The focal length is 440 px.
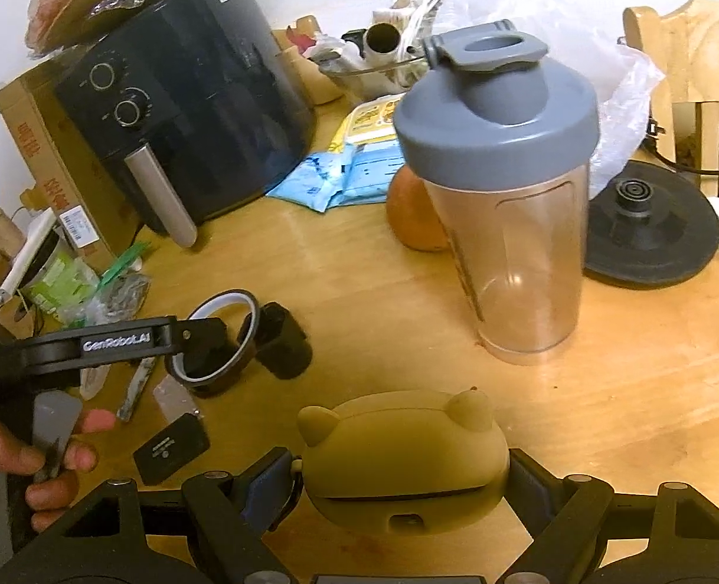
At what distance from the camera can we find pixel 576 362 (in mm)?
261

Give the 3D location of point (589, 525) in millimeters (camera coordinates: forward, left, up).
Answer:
(64, -42, -42)

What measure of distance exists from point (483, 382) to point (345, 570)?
15.0 centimetres

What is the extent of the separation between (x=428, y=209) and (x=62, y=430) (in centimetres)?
29.0

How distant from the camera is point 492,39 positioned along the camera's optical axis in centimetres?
14.6

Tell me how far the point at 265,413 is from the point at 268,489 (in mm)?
233

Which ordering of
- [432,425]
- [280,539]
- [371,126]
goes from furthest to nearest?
[371,126], [280,539], [432,425]

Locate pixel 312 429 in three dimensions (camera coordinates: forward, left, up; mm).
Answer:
(113, 13, -36)

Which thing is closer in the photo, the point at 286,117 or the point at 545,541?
the point at 545,541

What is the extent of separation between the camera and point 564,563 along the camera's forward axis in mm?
54

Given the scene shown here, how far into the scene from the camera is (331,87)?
2.177 feet

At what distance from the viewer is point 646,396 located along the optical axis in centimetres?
22.7

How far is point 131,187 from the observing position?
0.513 m

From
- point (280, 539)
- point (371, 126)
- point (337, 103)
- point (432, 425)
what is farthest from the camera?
point (337, 103)

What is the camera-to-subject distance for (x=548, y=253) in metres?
0.198

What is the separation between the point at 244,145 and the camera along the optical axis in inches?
19.40

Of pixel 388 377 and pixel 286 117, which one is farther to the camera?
pixel 286 117

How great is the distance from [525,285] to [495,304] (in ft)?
0.082

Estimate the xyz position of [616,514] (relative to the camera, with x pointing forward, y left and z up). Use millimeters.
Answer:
(72, -53, -45)

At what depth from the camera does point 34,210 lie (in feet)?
2.574

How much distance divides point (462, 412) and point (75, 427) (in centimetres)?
22.7

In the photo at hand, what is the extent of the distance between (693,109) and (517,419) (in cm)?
44.2

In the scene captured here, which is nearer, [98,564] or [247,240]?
[98,564]
